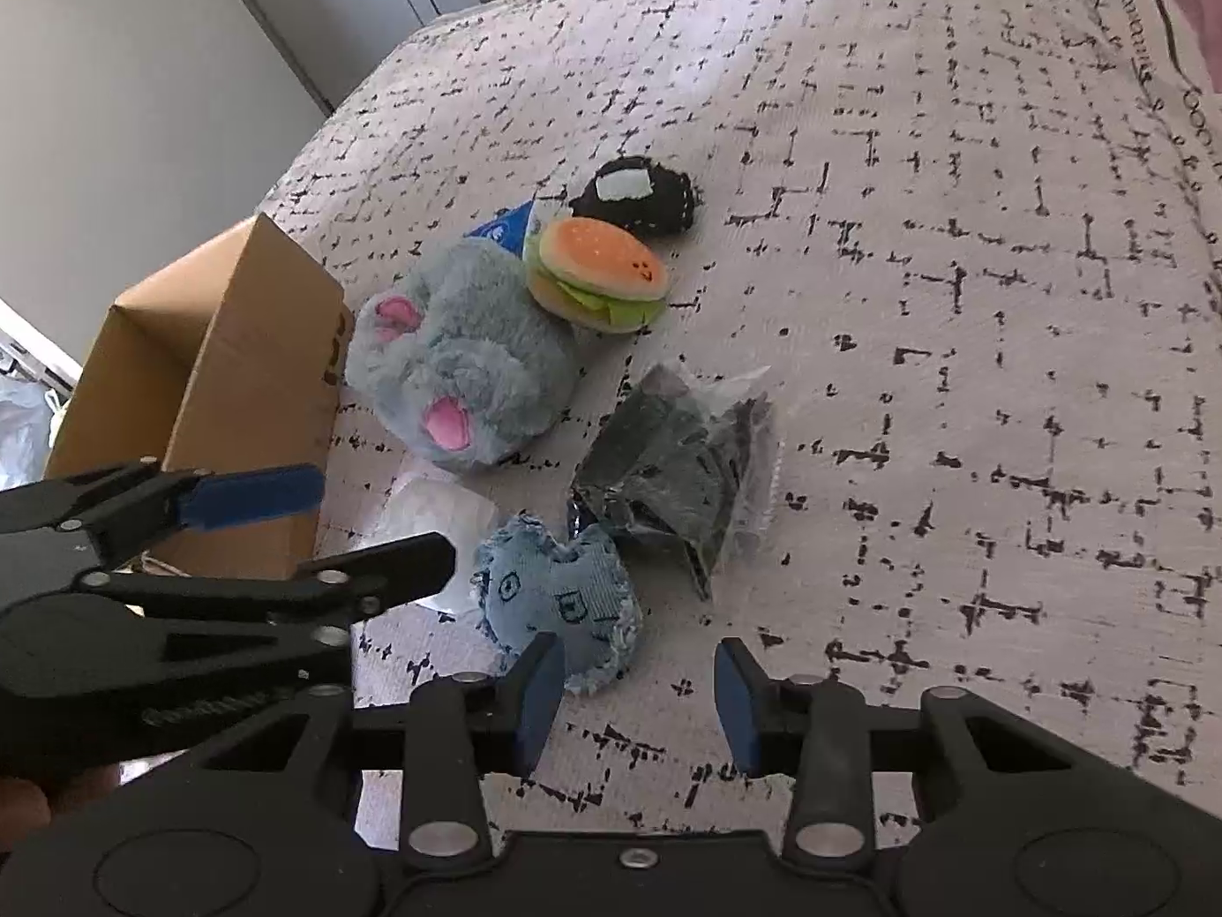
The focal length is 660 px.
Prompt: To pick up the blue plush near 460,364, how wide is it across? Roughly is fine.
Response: 7 cm.

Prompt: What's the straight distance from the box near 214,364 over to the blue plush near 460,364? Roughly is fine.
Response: 14 cm.

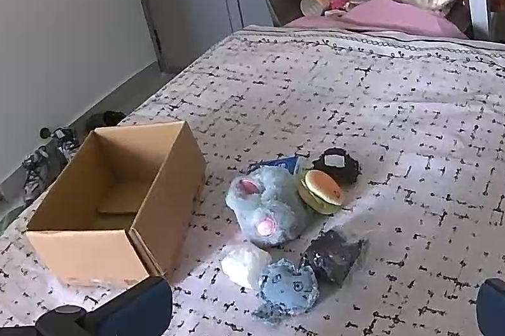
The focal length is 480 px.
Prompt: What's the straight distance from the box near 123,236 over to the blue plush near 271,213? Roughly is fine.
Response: 15 cm.

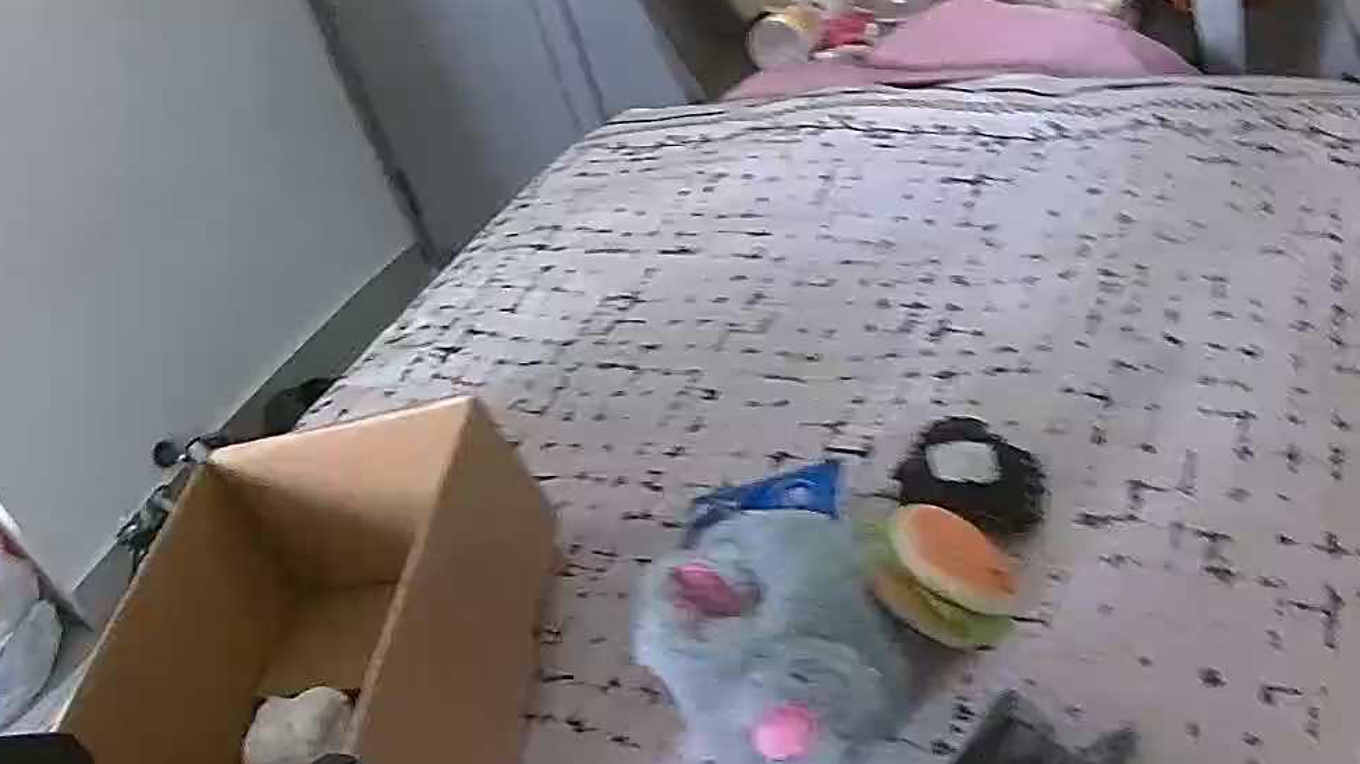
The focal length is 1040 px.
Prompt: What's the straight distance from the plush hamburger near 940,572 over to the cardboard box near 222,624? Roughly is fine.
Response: 32 cm.

